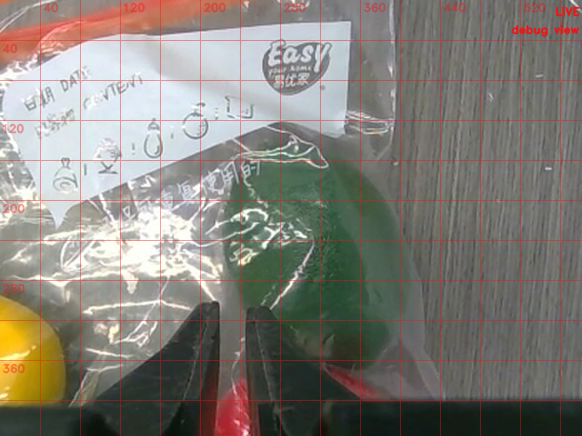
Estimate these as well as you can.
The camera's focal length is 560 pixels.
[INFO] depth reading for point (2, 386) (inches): 7.2
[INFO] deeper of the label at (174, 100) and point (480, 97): point (480, 97)
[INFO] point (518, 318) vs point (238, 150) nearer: point (238, 150)
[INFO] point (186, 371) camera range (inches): 3.7
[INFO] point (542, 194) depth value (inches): 10.6
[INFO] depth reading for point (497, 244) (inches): 10.4
